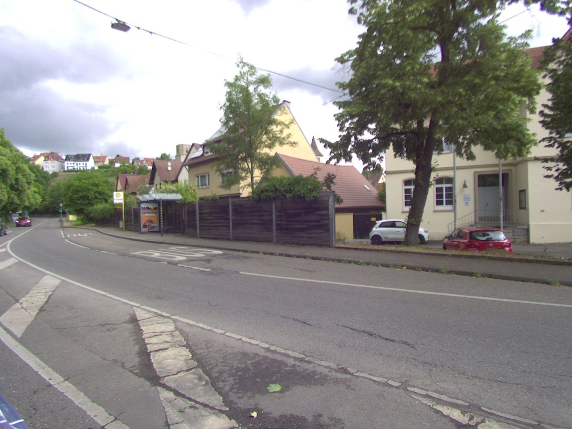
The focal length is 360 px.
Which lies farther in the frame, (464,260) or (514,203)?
(514,203)

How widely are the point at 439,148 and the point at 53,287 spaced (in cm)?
1563

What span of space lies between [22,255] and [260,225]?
10.2m

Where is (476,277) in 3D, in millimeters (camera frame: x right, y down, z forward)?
(4181, 1341, 8065)

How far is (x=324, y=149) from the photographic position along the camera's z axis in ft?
50.6

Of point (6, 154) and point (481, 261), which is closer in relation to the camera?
point (481, 261)

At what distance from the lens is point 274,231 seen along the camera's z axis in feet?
50.5

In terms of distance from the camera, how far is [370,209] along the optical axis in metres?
32.6

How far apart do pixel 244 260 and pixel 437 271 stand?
235 inches

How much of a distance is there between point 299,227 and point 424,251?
491 cm

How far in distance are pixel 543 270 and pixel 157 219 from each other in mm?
23775

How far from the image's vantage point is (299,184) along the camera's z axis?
560 inches

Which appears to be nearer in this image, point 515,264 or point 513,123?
point 515,264

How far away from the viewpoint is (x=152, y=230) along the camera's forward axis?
26.1 m

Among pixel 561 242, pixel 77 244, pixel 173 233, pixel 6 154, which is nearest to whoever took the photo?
pixel 561 242

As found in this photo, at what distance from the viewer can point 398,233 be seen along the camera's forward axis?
22585mm

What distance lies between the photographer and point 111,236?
87.0 ft

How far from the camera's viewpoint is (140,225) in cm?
2548

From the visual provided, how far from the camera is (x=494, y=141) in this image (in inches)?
533

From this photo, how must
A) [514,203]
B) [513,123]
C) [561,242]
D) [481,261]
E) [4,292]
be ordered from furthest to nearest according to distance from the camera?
[514,203] > [561,242] > [513,123] > [481,261] > [4,292]

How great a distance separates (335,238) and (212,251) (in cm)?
506

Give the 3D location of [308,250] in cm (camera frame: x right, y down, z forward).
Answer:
(82, 125, 1297)

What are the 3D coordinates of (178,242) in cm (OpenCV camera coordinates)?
(-545, 138, 1793)
